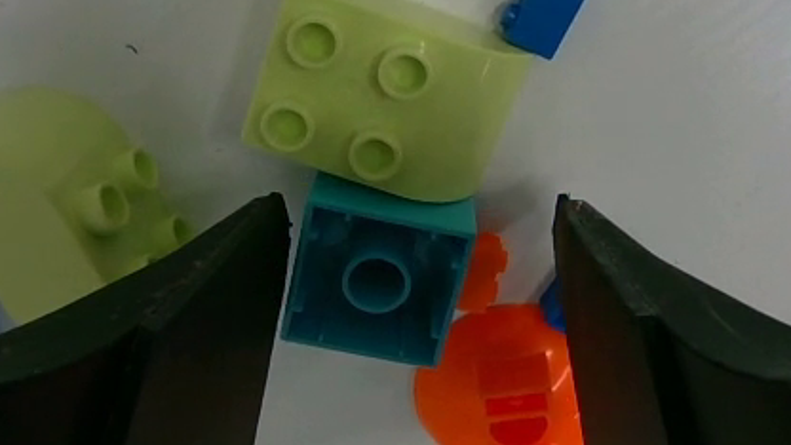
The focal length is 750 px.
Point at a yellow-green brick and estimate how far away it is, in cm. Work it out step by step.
Pixel: (383, 92)
Endpoints: (268, 50), (498, 133)
Size in the image = sqrt((498 - 268)^2 + (133 - 50)^2) = 245 px
Physical size: about 4.5 cm
Depth = focal length * physical size / size in the image = 750 * 4.5 / 245 = 13.8 cm
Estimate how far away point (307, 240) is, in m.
0.133
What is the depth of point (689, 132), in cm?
15.5
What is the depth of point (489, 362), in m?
0.164
